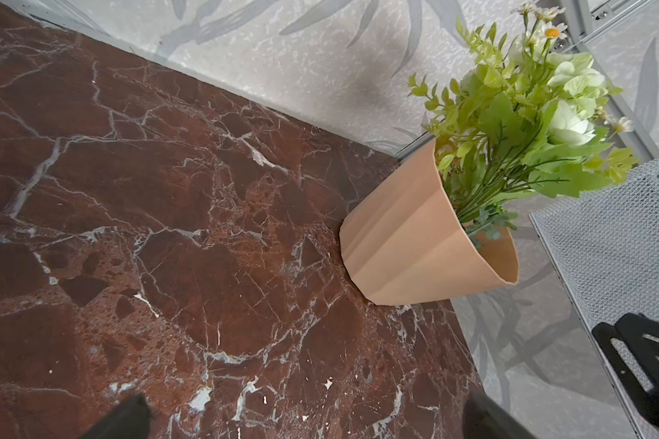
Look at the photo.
**What horizontal-and-vertical displacement aligns the gripper with the green plant at pixel x=522, y=126 (cm)?**
21.2 right, then 3.6 up

**The green plant at pixel x=522, y=126 — depth (cm)? Number only.**
30.4

